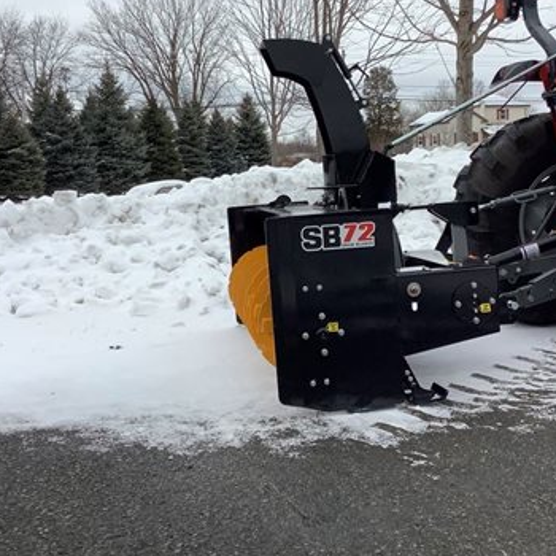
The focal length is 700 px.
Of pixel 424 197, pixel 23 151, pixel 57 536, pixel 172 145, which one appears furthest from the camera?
pixel 172 145

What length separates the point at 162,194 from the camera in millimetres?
8298

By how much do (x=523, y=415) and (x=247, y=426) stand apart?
1.17m

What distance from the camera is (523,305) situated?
10.8 feet

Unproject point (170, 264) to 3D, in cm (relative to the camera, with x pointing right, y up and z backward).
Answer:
(-92, 12, -614)

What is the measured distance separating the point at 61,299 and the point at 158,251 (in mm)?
1330

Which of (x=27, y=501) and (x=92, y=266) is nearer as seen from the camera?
(x=27, y=501)

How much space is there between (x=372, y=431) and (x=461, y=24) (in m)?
7.00

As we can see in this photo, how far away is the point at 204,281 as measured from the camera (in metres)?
5.56

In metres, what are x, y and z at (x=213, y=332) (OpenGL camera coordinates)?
(-0.39, -0.33, -4.37)

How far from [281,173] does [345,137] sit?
5478 mm

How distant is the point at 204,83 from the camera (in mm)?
33504

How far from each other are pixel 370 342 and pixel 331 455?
51 centimetres

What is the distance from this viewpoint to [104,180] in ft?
95.2

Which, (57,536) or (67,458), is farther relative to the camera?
(67,458)

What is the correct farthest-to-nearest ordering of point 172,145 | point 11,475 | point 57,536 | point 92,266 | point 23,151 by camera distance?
point 172,145 → point 23,151 → point 92,266 → point 11,475 → point 57,536

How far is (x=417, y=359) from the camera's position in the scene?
3801 mm

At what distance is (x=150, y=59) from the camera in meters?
33.8

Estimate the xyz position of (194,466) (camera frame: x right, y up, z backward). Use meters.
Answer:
(-0.31, -0.69, -2.71)

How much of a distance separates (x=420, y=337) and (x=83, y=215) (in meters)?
5.35

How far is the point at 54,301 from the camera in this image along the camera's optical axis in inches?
207

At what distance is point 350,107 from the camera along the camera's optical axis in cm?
329

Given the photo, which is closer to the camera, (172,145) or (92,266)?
(92,266)
